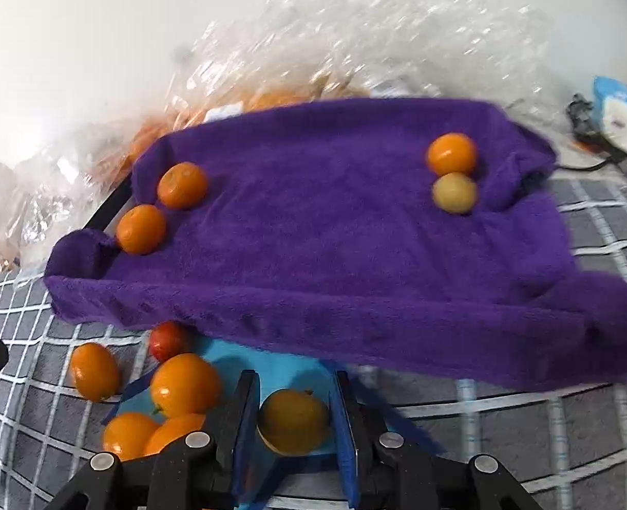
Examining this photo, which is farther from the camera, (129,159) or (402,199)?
(129,159)

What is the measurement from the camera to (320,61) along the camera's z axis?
306 mm

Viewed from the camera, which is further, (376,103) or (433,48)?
(433,48)

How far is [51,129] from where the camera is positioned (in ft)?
1.372

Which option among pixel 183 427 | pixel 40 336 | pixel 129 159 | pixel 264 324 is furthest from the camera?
pixel 129 159

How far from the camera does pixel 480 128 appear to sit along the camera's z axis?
20.8 cm

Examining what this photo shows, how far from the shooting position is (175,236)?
216 millimetres

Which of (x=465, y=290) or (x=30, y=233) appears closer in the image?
(x=465, y=290)

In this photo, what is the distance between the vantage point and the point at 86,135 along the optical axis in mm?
310

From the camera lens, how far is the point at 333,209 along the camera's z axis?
0.197m

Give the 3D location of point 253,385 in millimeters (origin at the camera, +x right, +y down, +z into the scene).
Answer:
(-20, 44, 100)

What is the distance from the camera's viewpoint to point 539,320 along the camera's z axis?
89 millimetres

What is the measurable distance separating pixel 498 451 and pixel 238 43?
0.408 meters

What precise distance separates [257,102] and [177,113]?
11.6 centimetres

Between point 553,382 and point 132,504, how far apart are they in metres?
0.157

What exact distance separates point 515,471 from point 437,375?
0.055m

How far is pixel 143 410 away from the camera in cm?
13.2

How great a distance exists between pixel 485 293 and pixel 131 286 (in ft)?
0.576

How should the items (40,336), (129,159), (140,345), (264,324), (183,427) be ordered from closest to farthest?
(183,427) < (264,324) < (140,345) < (40,336) < (129,159)

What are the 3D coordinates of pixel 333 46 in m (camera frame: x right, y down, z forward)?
(0.025, -0.234, 0.296)

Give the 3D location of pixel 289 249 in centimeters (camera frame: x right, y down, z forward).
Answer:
(-1.4, -0.3, 18.2)

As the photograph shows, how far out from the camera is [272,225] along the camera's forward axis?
0.199 meters

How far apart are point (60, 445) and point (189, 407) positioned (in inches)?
4.71
